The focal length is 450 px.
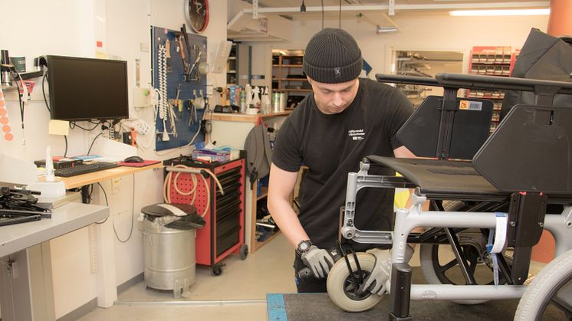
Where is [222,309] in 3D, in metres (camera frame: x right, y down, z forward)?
(-0.43, 1.00, 3.04)

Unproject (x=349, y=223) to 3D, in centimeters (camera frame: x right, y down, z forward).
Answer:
(16, 16, 113)

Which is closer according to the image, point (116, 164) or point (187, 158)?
point (116, 164)

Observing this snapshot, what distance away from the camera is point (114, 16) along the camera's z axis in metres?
2.94

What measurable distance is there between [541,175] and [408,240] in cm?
42

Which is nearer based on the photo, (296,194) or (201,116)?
(201,116)

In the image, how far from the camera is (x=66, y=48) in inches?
104

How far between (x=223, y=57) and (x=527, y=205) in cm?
370

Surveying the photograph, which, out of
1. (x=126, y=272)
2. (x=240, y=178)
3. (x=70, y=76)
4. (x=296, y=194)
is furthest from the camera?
(x=296, y=194)

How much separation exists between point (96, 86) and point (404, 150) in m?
1.95

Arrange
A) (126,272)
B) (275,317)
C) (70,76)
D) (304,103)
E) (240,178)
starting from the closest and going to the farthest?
(275,317), (304,103), (70,76), (126,272), (240,178)

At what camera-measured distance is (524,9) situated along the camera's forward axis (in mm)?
4391

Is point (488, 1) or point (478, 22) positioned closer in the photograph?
point (488, 1)

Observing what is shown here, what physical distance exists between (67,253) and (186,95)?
5.27ft

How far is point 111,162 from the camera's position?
8.54 feet

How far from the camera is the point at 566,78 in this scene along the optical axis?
3.54 ft

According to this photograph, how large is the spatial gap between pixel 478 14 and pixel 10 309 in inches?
225

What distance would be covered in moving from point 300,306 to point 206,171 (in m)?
2.27

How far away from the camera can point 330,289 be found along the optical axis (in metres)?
1.16

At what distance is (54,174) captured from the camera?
2.16m

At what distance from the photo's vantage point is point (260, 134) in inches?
157

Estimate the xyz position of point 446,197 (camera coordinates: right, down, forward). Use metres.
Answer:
(0.31, 0.07, 0.86)

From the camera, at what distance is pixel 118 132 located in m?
3.04
